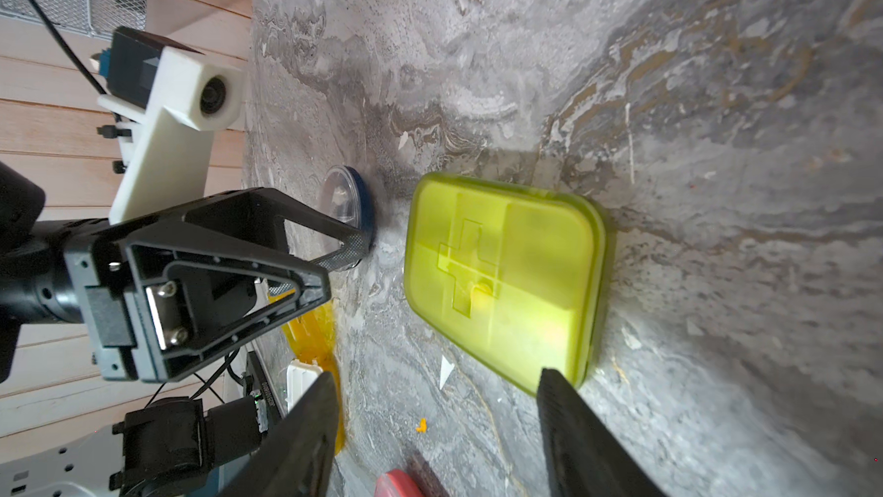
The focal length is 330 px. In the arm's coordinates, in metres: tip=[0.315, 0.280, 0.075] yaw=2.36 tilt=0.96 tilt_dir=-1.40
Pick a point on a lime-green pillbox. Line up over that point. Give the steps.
Lime-green pillbox: at (504, 272)
Where the gripper would land: (529, 351)
Gap right in the picture ≈ -0.010 m
Gap up in the picture ≈ 0.025 m
Picture right, in the arm's axes = (cos(yaw), sin(yaw)) = (cos(2.36), sin(2.36)) = (-0.710, 0.704)
Picture up, in the arm's axes = (-sin(yaw), cos(yaw)) = (-0.704, -0.710)
Move = gap right * picture right + gap up * picture up = -0.010 * (-0.710, 0.704) + 0.025 * (-0.704, -0.710) = (-0.011, -0.025) m
New position = tip + move = (0.315, 0.280) + (-0.011, -0.025) = (0.304, 0.255) m
Distance to move = sqrt((-0.011)^2 + (-0.025)^2) = 0.027 m
Lined up before the move (within 0.02 m)? 0.027 >= 0.02, so no
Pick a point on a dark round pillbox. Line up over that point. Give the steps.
Dark round pillbox: at (345, 201)
Where the gripper would land: (529, 351)
Gap right in the picture ≈ -0.165 m
Gap up in the picture ≈ 0.054 m
Picture right, in the arm's axes = (cos(yaw), sin(yaw)) = (cos(2.36), sin(2.36)) = (-0.710, 0.704)
Picture up, in the arm's axes = (-sin(yaw), cos(yaw)) = (-0.704, -0.710)
Move = gap right * picture right + gap up * picture up = -0.165 * (-0.710, 0.704) + 0.054 * (-0.704, -0.710) = (0.079, -0.154) m
New position = tip + move = (0.315, 0.280) + (0.079, -0.154) = (0.394, 0.126) m
Distance to move = sqrt(0.079^2 + (-0.154)^2) = 0.173 m
Lined up before the move (within 0.02 m)? 0.173 >= 0.02, so no
